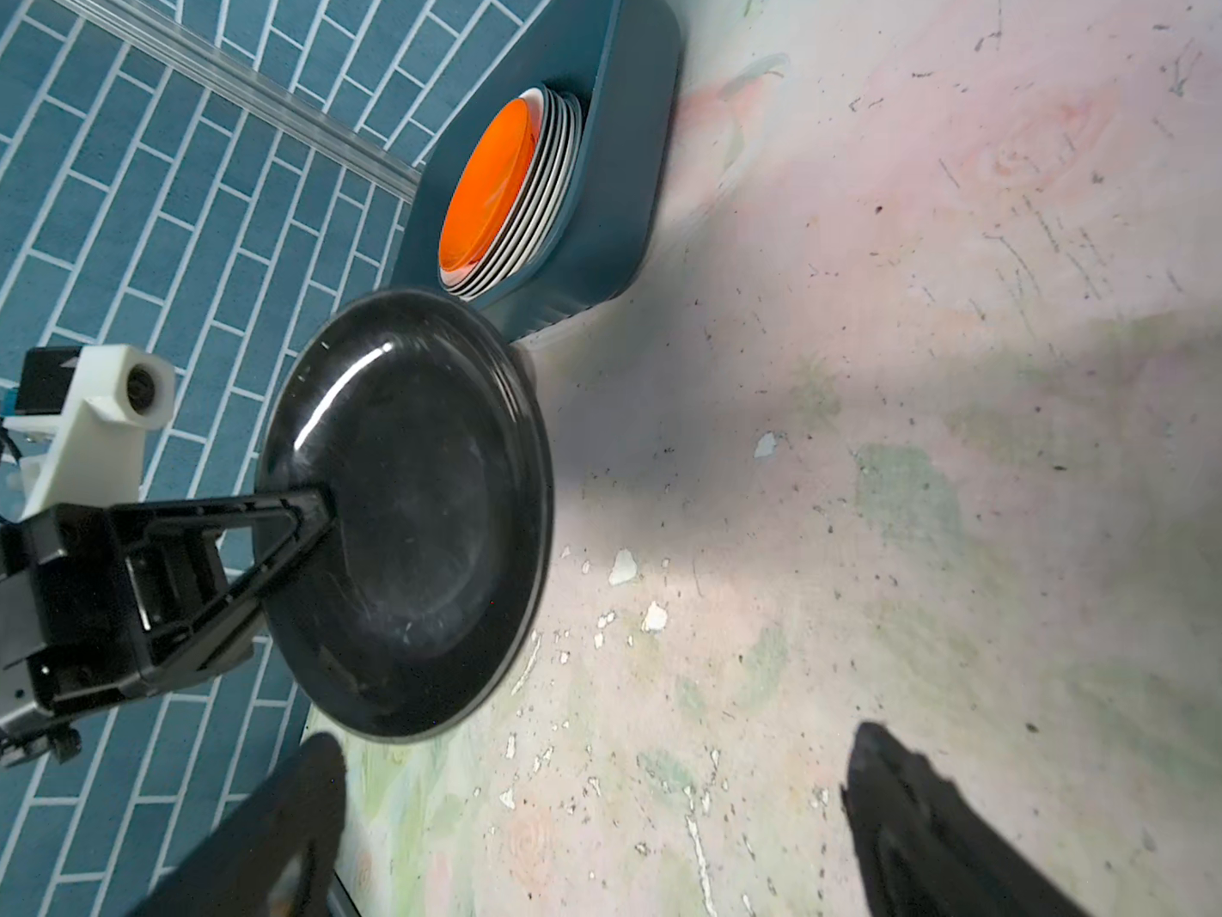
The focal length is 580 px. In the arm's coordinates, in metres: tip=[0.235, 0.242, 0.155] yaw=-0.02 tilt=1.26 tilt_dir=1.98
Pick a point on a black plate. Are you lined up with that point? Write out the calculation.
Black plate: at (408, 420)
Going straight down, the gripper lands at: (965, 787)
Gap right in the picture ≈ -0.099 m
Gap up in the picture ≈ 0.112 m
Picture right, in the arm's axes = (cos(yaw), sin(yaw)) = (cos(-0.02), sin(-0.02)) = (1.000, -0.020)
Picture up, in the arm's axes = (-sin(yaw), cos(yaw)) = (0.020, 1.000)
Move = gap right * picture right + gap up * picture up = -0.099 * (1.000, -0.020) + 0.112 * (0.020, 1.000) = (-0.097, 0.114) m
Target = tip + move = (0.235, 0.242) + (-0.097, 0.114) = (0.138, 0.356) m
Distance to move = sqrt((-0.097)^2 + 0.114^2) = 0.150 m
Lined up (within 0.02 m)? 0.150 >= 0.02, so no
